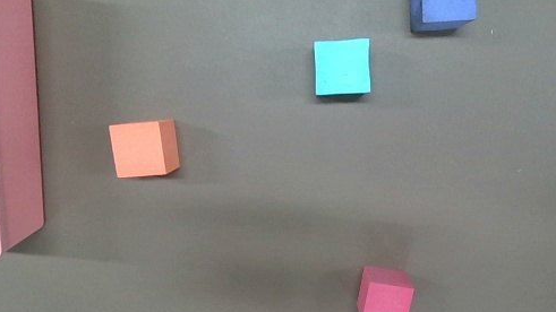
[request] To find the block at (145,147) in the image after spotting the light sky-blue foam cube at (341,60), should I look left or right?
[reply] Left
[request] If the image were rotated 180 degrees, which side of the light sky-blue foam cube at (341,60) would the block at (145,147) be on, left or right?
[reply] Right
